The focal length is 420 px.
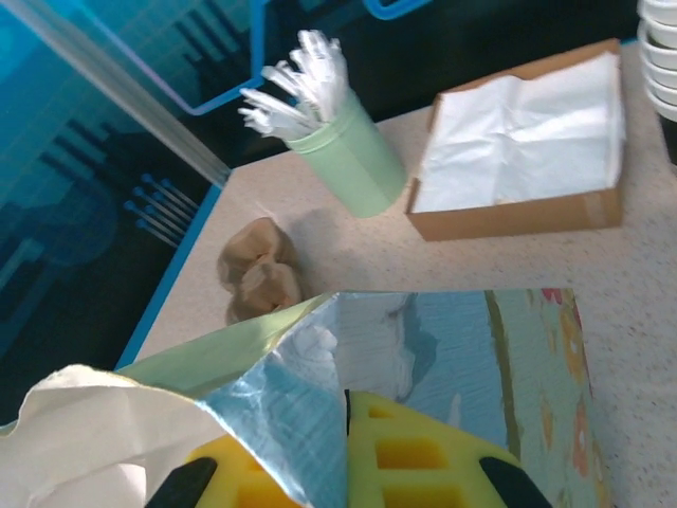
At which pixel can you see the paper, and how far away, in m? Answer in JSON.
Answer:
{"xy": [317, 413], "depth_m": 0.069}

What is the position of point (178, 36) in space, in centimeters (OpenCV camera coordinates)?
(-28.2, -38.6, 71.4)

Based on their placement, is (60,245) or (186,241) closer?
(60,245)

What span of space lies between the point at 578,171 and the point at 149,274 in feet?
2.644

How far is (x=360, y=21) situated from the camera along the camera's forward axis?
0.596 metres

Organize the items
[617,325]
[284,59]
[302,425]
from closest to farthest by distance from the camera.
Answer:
1. [302,425]
2. [617,325]
3. [284,59]

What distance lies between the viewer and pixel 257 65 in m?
0.717

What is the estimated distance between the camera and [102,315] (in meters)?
0.796

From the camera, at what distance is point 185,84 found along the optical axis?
80.9cm

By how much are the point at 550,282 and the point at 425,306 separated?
12.56 inches

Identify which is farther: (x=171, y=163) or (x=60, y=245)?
(x=171, y=163)

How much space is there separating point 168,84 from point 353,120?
1.678ft

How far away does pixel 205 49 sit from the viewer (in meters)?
0.721

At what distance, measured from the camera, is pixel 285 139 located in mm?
510

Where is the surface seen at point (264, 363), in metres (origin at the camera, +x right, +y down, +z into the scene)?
(-0.012, 0.017, 0.068)

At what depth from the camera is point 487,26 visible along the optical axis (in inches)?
21.64

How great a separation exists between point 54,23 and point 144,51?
0.520ft

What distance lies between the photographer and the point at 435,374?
0.125 meters
